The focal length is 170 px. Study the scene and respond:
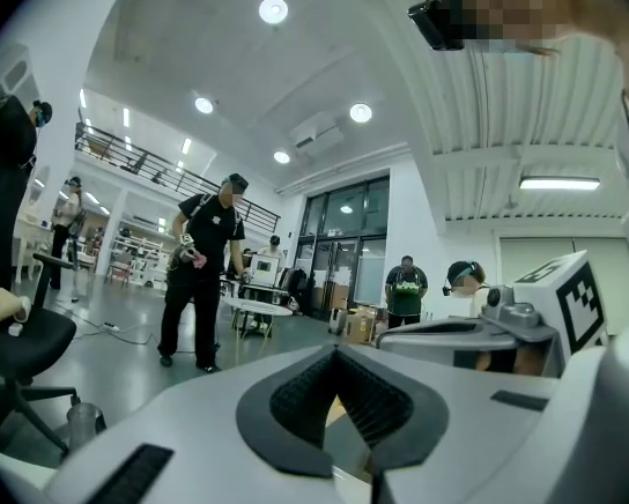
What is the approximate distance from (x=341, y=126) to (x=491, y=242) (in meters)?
4.661

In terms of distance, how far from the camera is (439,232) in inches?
118.18

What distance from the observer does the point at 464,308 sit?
2.393 m

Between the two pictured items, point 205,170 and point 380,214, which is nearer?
point 380,214

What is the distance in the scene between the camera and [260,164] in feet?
20.418

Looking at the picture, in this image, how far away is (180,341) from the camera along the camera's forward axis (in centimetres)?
154.1

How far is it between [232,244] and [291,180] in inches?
226.68

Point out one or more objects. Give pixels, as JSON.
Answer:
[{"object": "black chair", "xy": [12, 342]}]

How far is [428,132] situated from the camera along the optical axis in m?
1.382

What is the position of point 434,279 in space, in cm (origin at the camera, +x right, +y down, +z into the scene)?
(232.2, 52.2, 289.8)

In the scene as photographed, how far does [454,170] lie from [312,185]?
4864 mm

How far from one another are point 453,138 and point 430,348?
2298 millimetres

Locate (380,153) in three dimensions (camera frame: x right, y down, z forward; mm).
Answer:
(1771, -2742, 4204)

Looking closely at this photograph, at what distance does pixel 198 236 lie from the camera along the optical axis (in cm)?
124.1

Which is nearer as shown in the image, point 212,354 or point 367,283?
point 212,354

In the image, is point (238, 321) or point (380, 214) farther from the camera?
point (380, 214)

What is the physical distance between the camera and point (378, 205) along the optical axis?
15.072ft

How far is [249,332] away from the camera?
8.224ft
